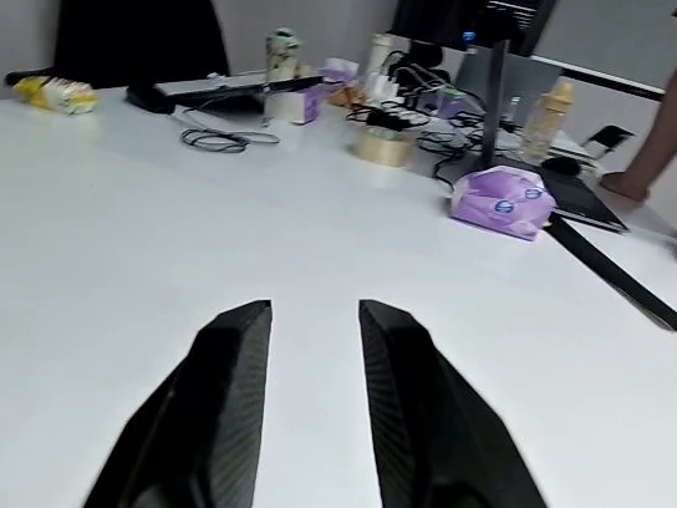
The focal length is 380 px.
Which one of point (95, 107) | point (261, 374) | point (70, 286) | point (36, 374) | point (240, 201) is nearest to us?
point (261, 374)

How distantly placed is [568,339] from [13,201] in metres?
0.539

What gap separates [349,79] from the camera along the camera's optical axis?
4.028ft

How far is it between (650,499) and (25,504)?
0.333 metres

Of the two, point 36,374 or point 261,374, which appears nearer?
point 261,374

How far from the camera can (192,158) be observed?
1.807 feet

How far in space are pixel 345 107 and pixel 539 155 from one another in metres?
0.535

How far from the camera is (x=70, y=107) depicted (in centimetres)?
58.2

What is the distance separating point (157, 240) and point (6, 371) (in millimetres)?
168

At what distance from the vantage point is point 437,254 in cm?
45.2

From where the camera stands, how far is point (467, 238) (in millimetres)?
511

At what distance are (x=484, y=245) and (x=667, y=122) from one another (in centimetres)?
63.2

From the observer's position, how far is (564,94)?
0.962 metres

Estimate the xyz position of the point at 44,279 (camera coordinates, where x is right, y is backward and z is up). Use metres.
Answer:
(-0.218, -0.272, -0.019)

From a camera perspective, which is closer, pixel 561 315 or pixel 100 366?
pixel 100 366

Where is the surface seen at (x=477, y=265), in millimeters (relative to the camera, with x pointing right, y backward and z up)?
(161, -447, -15)

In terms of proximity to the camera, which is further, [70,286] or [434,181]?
[434,181]

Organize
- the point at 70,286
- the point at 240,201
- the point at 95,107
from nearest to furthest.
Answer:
the point at 70,286, the point at 240,201, the point at 95,107

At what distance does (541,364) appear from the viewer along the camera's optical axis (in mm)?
313

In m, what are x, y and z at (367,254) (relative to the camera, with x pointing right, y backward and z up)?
(0.032, -0.415, -0.001)

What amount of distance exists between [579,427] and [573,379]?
54 millimetres

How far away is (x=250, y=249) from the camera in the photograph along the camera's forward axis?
371mm

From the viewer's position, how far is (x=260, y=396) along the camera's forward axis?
0.087 meters
